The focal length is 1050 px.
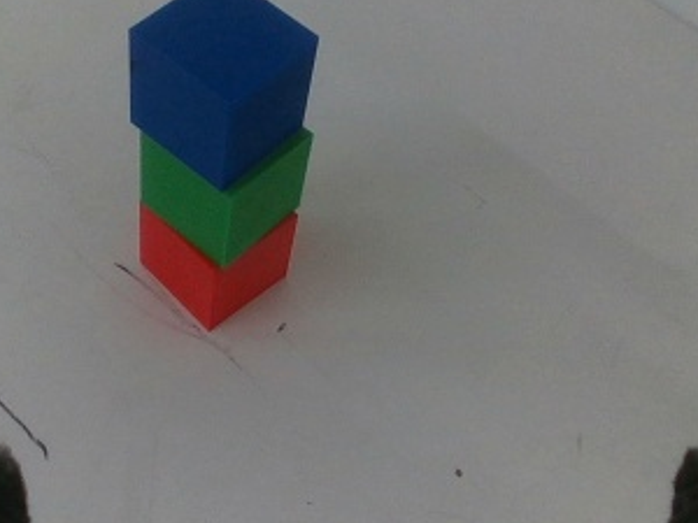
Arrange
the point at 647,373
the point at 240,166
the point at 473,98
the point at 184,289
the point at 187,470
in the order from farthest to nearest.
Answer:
the point at 473,98 → the point at 647,373 → the point at 184,289 → the point at 187,470 → the point at 240,166

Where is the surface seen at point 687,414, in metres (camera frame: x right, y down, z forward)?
(0.155, 0.071, 0.498)

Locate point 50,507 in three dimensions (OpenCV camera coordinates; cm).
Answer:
(-12.0, 9.9, 42.0)

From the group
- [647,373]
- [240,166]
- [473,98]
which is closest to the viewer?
[240,166]

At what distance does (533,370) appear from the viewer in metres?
0.497

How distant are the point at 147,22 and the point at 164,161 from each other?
65mm

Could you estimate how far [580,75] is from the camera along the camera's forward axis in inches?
24.38

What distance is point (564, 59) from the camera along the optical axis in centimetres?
62.5

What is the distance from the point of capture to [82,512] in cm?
42.1

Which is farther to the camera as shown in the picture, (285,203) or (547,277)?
(547,277)

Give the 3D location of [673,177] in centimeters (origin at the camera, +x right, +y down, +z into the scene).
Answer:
(17.6, -4.6, 58.4)

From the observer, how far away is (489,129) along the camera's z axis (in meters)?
0.583

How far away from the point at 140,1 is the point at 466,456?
318 mm

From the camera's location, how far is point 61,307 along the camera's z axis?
18.59 inches

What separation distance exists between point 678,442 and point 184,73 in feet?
0.927

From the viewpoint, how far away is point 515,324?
0.511m

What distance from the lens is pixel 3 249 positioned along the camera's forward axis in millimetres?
485

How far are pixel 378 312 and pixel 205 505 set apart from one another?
12.6 cm

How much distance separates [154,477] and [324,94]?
241 mm

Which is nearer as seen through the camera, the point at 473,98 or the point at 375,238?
the point at 375,238

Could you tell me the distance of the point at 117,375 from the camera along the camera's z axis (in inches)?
18.02

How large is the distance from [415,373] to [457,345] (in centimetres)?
2.7

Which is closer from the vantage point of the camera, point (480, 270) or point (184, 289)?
point (184, 289)
